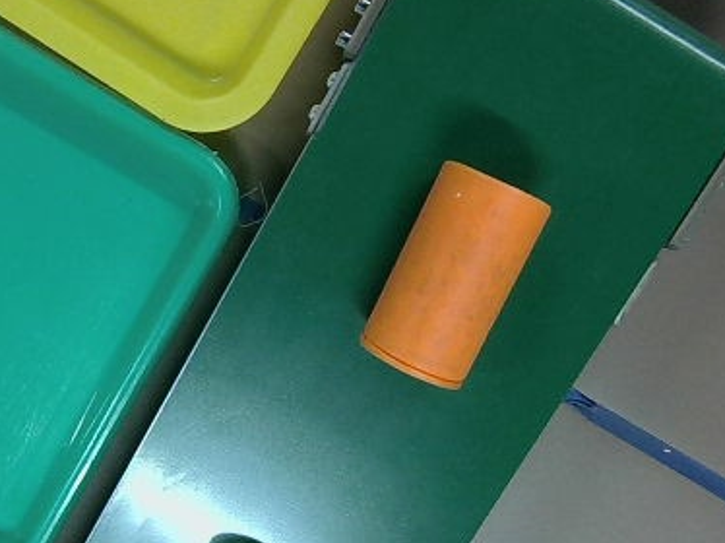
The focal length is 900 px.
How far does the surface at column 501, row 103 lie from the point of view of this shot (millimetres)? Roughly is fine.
376
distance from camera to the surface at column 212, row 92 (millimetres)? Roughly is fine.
416
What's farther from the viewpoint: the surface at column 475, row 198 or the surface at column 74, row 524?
surface at column 74, row 524
